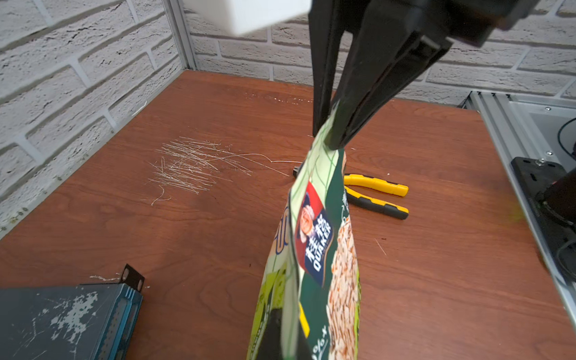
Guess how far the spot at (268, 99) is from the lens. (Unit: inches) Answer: roughly 20.4 inches
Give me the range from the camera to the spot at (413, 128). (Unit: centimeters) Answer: roughly 46.4 centimeters
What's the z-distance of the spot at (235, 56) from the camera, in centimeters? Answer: roughly 63.1 centimeters
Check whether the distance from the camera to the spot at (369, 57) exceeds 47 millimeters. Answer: yes
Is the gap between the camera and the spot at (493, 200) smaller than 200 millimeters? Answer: no
